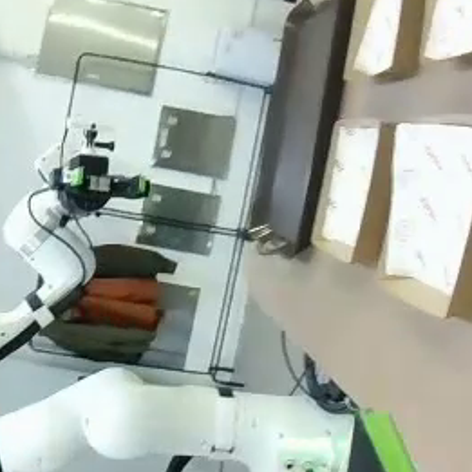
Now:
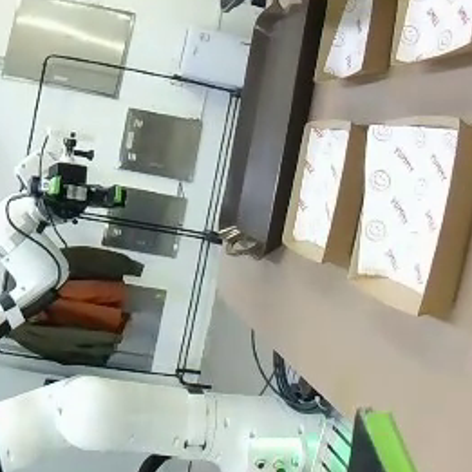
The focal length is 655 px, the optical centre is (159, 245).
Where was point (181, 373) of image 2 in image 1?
[214, 371]
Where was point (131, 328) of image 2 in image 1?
[164, 325]
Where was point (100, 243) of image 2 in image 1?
[133, 241]
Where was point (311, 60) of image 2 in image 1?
[341, 57]
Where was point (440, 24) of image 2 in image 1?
[469, 21]
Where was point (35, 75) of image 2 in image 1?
[69, 73]
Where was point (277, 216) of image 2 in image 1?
[307, 214]
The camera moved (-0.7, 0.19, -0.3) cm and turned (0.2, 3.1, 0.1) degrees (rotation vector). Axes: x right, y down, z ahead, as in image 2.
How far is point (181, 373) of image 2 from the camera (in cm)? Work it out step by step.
Match in image 1: (214, 371)
Lens distortion: small
With the camera's turn undone = (214, 371) rotated by (-0.2, -3.1, -0.1) degrees = (179, 373)
Disparity in x = 179 - 181 = -2 px, too small to triangulate
Estimated depth ≈ 443.0 cm
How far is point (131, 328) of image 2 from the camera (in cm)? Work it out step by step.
Match in image 1: (164, 325)
Lens distortion: small
With the camera's turn undone = (164, 325) rotated by (-0.2, -3.1, -0.1) degrees = (129, 327)
Disparity in x = 129 - 131 = -2 px, too small to triangulate
Estimated depth ≈ 434.4 cm
